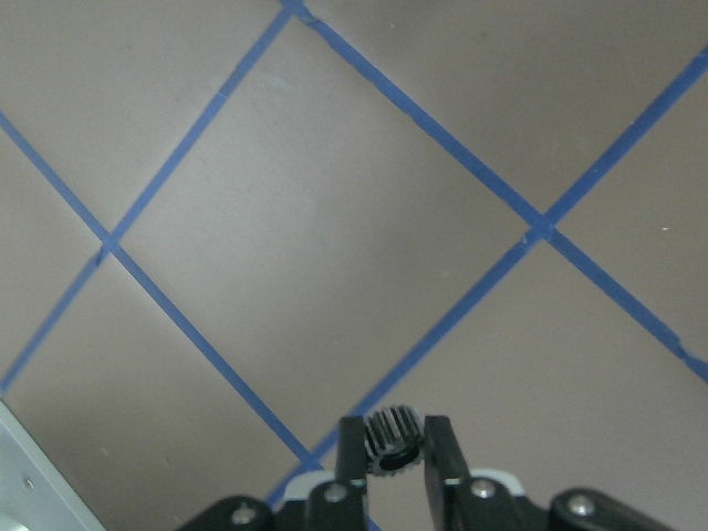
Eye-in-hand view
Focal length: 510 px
The z-distance from the camera to the surface at (169, 396) is 17 inches.
The z-distance from the camera to the surface at (325, 431) is 15 inches.
The z-distance from the camera to the surface at (492, 214) is 14 inches.
The z-distance from the camera to the surface at (434, 341) is 14 inches.
